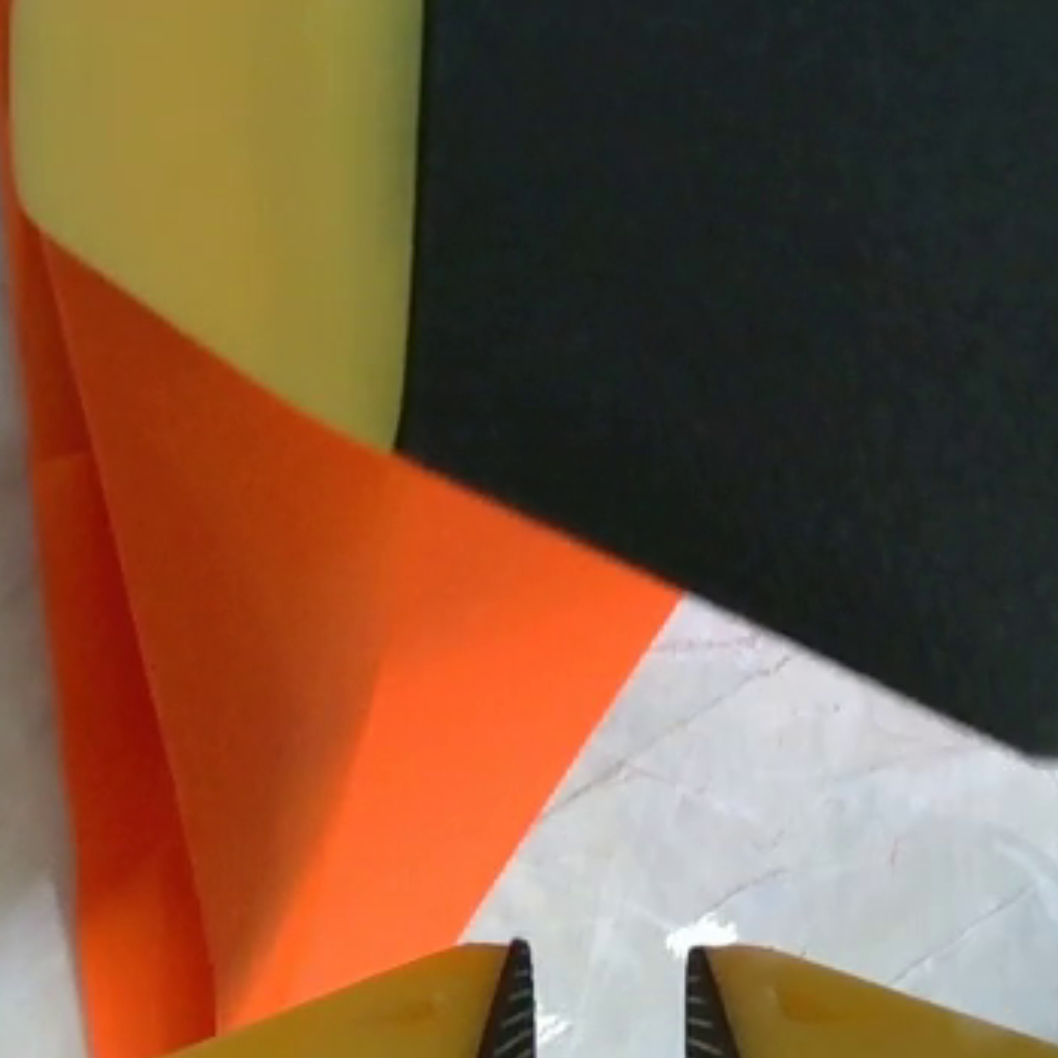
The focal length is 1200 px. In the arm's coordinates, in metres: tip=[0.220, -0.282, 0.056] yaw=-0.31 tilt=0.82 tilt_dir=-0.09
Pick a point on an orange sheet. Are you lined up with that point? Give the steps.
Orange sheet: at (334, 671)
Where the gripper would land, going straight down: (332, 837)
Error right in the image ≈ 0.001 m
Error up in the image ≈ 0.018 m
Image right, in the arm's axes = (cos(yaw), sin(yaw)) = (cos(-0.31), sin(-0.31)) = (0.952, -0.305)
Image up, in the arm's axes = (-sin(yaw), cos(yaw)) = (0.305, 0.952)
Move = error right × image right + error up × image up = 0.001 × (0.952, -0.305) + 0.018 × (0.305, 0.952) = (0.006, 0.017) m
Goal = tip + move = (0.220, -0.282) + (0.006, 0.017) = (0.226, -0.265) m
Distance to move = √(0.006² + 0.017²) = 0.018 m
Lined up (within 0.02 m)? 0.018 < 0.02, so yes
